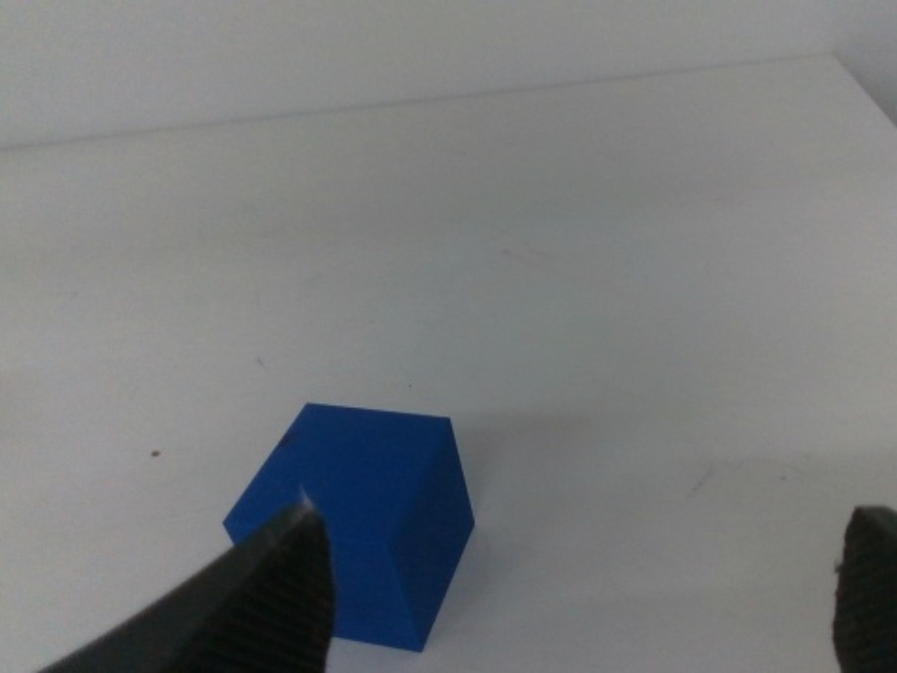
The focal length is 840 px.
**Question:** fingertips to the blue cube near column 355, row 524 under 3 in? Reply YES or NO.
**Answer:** NO

